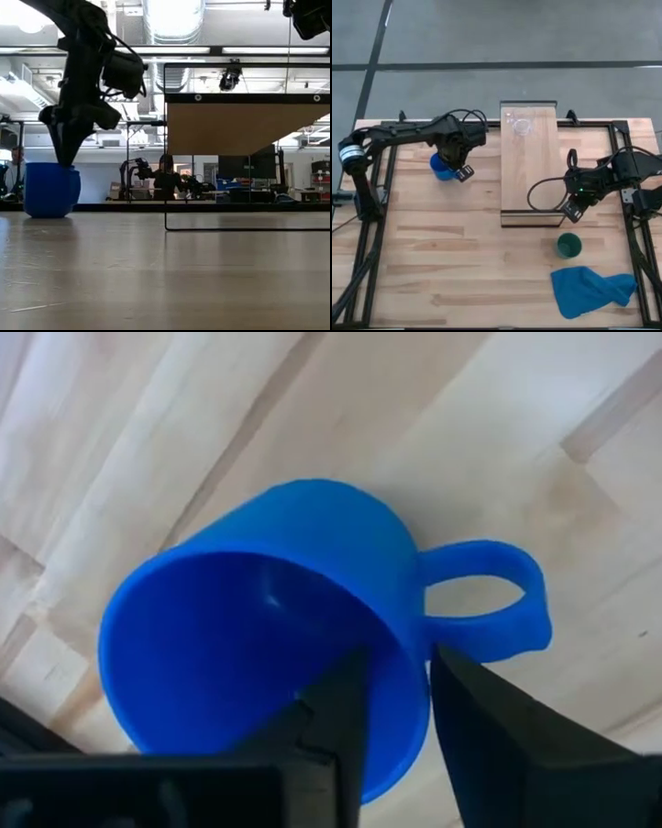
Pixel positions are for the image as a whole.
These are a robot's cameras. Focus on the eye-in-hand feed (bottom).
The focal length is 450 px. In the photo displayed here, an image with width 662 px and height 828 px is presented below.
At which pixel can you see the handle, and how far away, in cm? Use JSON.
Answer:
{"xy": [487, 601], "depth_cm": 18.1}

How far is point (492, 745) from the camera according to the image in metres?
0.065

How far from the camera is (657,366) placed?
5.39 inches

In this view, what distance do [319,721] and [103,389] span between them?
0.554ft

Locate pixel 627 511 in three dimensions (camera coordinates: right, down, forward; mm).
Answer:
(108, -25, 156)

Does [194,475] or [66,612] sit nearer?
[194,475]

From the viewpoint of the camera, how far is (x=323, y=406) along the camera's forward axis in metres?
0.163

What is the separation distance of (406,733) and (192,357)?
0.149m

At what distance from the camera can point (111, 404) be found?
0.179m

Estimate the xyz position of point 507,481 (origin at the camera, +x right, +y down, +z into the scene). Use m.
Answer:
(0.065, -0.036, 0.160)

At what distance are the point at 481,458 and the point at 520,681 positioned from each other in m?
0.100

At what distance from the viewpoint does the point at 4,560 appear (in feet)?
0.724

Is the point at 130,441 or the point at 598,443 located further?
the point at 130,441

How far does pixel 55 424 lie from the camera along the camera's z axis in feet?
0.614

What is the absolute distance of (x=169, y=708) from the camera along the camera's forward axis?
125mm

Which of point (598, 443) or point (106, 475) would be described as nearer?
point (598, 443)

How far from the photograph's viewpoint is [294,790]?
0.035 metres

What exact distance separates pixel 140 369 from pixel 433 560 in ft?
0.426
